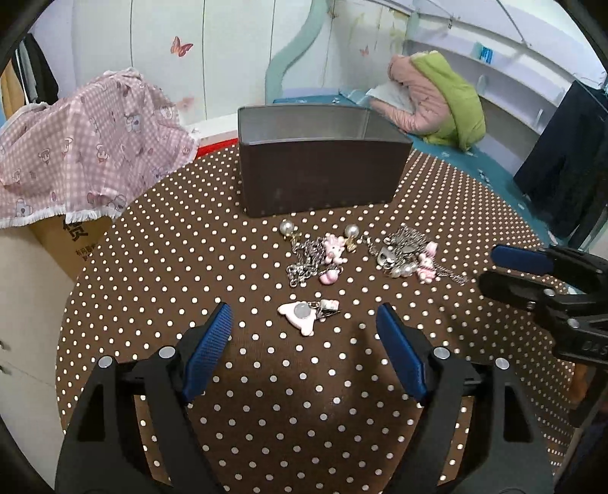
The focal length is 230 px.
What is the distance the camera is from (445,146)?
42.47 inches

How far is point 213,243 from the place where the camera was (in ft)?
0.563

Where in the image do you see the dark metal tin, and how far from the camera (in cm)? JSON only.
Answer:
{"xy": [319, 167], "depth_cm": 17.0}

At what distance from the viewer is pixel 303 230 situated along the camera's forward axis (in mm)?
187

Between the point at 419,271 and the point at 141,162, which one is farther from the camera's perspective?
the point at 141,162

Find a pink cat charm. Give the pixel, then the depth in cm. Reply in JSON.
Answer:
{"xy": [333, 249], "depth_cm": 16.6}

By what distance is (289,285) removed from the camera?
153mm

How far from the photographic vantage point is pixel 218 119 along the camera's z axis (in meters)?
1.144

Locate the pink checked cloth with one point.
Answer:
(84, 144)

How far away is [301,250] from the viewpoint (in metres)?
0.173

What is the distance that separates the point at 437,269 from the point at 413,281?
0.097ft

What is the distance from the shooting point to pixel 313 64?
3.864ft

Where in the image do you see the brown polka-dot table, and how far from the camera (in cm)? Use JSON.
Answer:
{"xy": [190, 266], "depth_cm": 15.6}

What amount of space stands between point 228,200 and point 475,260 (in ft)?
0.795

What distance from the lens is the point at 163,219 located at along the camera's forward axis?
185 millimetres

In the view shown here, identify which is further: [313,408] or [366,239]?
[366,239]

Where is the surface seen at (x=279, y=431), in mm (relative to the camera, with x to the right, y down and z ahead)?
(-13, 98, 93)

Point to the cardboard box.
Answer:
(70, 243)

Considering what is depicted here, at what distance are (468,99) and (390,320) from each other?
4.691 ft

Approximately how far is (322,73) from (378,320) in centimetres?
165.1

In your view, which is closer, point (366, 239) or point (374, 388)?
point (374, 388)

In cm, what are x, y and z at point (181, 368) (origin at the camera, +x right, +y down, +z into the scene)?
(-4.2, 4.3, 6.4)
